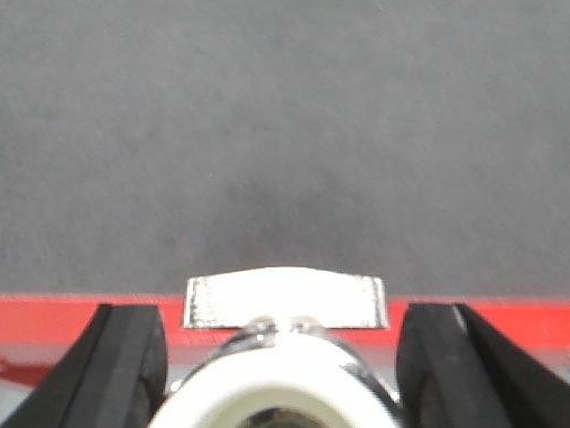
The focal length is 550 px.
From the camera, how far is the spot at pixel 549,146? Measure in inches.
17.6
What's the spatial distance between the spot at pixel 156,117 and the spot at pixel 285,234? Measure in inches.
6.2
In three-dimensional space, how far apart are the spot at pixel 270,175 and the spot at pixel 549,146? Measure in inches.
8.8
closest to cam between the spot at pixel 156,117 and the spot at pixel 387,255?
spot at pixel 387,255
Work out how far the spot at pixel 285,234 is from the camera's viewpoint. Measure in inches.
16.1
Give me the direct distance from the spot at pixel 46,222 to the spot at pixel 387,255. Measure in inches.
9.9
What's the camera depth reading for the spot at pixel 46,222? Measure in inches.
16.3
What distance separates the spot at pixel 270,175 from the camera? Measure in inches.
17.1
